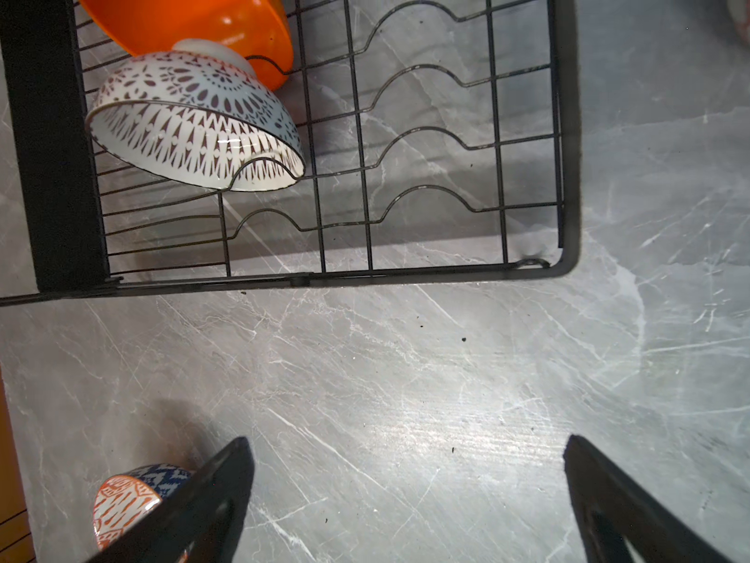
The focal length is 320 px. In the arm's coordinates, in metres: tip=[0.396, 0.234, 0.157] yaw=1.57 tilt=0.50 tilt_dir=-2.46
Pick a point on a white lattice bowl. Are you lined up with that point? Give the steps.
White lattice bowl: at (197, 122)
Spot straight below the gripper: (468, 330)
Error right in the image ≈ -0.189 m
Error up in the image ≈ 0.141 m
Image right, in the arm's axes = (cos(yaw), sin(yaw)) = (cos(1.57), sin(1.57)) = (0.001, 1.000)
Image up, in the arm's axes = (-sin(yaw), cos(yaw)) = (-1.000, 0.001)
Move = error right * image right + error up * image up = -0.189 * (0.001, 1.000) + 0.141 * (-1.000, 0.001) = (-0.141, -0.189) m
Target = tip + move = (0.396, 0.234) + (-0.141, -0.189) = (0.255, 0.045) m
Distance to move = sqrt((-0.141)^2 + (-0.189)^2) = 0.236 m
Lined up (within 0.02 m)? 0.236 >= 0.02, so no
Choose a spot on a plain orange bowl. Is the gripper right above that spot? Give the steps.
Plain orange bowl: at (188, 19)
Spot straight below the gripper: (468, 330)
Error right in the image ≈ -0.178 m
Error up in the image ≈ 0.198 m
Image right, in the arm's axes = (cos(yaw), sin(yaw)) = (cos(1.57), sin(1.57)) = (0.001, 1.000)
Image up, in the arm's axes = (-sin(yaw), cos(yaw)) = (-1.000, 0.001)
Move = error right * image right + error up * image up = -0.178 * (0.001, 1.000) + 0.198 * (-1.000, 0.001) = (-0.198, -0.178) m
Target = tip + move = (0.396, 0.234) + (-0.198, -0.178) = (0.198, 0.056) m
Distance to move = sqrt((-0.198)^2 + (-0.178)^2) = 0.266 m
Lined up (within 0.02 m)? 0.266 >= 0.02, so no
